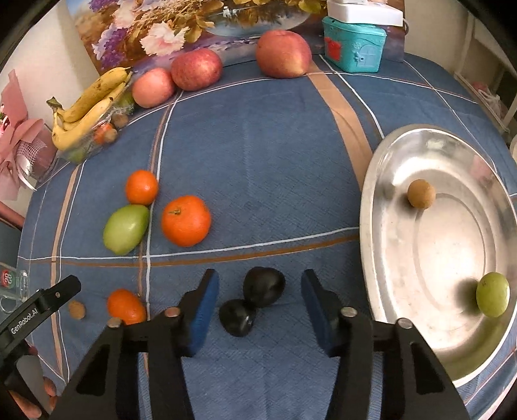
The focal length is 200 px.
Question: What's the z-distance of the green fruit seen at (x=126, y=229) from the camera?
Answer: 14.4 centimeters

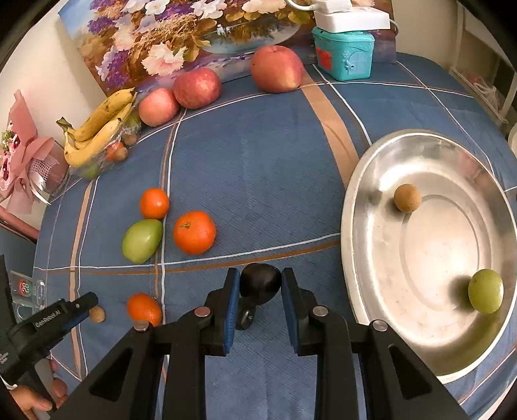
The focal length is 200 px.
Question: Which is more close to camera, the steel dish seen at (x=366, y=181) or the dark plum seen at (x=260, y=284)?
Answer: The dark plum

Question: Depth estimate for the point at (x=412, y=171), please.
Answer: 15.7 centimeters

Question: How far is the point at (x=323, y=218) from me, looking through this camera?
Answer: 16.6 centimeters

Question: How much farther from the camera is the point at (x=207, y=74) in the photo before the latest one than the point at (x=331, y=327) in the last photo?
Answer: 17.0 centimeters

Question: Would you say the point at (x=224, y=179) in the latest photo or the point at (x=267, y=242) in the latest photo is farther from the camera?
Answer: The point at (x=224, y=179) in the latest photo

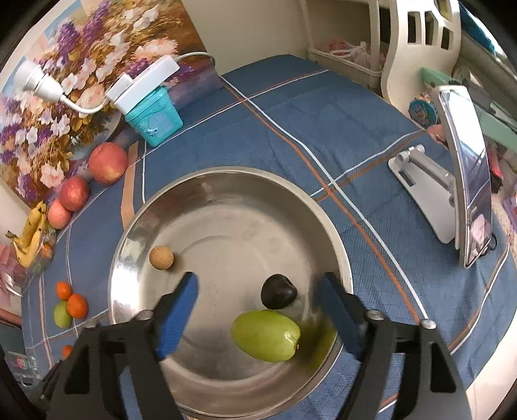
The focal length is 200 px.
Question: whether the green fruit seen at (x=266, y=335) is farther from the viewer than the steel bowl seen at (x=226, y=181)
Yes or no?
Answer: No

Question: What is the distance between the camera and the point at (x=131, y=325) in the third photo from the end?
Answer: 6.4 centimeters

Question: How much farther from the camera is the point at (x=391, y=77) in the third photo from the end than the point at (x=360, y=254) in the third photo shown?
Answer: 5.9 centimeters

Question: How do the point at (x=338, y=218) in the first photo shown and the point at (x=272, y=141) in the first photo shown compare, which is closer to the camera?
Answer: The point at (x=338, y=218) in the first photo shown

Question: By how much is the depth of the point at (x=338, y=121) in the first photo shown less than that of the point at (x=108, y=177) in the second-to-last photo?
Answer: 11.2 centimeters

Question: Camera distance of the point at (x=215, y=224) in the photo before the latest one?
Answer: 18.9 centimeters

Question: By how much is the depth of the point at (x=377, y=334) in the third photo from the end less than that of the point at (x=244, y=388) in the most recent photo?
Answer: 5.7 centimeters

